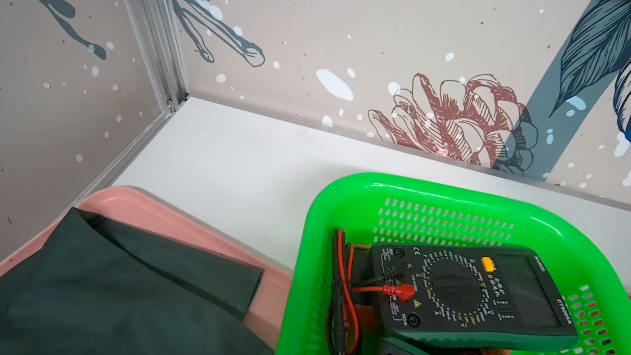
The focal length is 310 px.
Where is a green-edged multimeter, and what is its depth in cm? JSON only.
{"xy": [486, 300], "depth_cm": 25.0}
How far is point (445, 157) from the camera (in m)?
0.519
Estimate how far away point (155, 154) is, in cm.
41.0
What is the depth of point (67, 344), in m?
0.257
